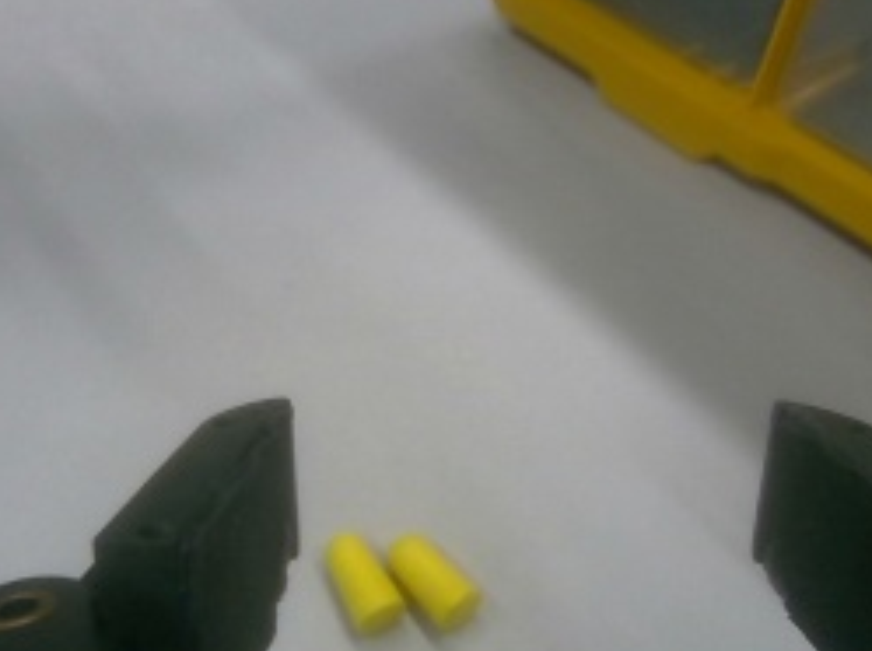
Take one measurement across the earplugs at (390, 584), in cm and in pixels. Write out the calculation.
Actual size ≈ 3.2 cm
Edges: (334, 584), (474, 584)
Apparent size = 474 − 334 = 140 px
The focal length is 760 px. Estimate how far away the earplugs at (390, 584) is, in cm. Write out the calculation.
Distance from the camera = focal length × actual size ÷ apparent size = 760 × 3.2 ÷ 140 = 17.4 cm
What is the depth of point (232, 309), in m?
0.236
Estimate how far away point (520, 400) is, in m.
0.218
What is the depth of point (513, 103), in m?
0.305
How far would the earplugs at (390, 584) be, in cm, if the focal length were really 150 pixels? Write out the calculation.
Distance from the camera = focal length × actual size ÷ apparent size = 150 × 3.2 ÷ 140 = 3.4 cm
